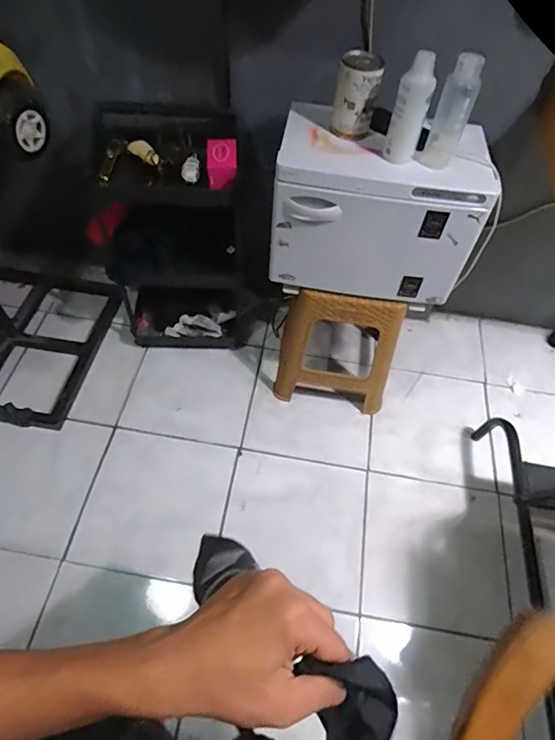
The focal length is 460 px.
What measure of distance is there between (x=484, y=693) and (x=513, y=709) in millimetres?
19

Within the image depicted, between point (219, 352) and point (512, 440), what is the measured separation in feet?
3.032

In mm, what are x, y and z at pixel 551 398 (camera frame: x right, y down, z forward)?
(948, 99, 1588)

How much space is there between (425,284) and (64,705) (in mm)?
1054

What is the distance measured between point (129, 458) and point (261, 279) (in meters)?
0.696

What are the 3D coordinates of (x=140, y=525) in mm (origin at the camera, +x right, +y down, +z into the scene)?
(-390, 444, 1305)

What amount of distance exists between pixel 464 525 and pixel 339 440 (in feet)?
1.424

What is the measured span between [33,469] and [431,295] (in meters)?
1.224

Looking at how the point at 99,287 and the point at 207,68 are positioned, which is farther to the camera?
the point at 99,287

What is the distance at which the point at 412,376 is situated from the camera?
1620 millimetres

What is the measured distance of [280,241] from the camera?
1.071 metres

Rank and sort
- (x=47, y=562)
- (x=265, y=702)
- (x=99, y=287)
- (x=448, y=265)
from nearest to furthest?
(x=265, y=702) → (x=448, y=265) → (x=47, y=562) → (x=99, y=287)

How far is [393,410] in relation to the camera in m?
1.552

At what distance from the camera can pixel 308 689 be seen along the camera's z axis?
270 mm

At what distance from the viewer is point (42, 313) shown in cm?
164.6

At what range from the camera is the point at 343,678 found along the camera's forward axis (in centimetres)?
27.8

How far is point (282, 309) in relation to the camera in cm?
163.6

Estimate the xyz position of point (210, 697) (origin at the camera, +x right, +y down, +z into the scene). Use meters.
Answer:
(-0.037, 0.181, 0.253)

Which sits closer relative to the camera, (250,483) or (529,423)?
(250,483)

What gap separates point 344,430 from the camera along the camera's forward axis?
4.840ft

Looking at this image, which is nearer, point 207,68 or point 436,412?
point 207,68

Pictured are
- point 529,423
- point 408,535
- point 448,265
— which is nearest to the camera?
point 448,265

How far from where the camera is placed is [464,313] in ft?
5.800
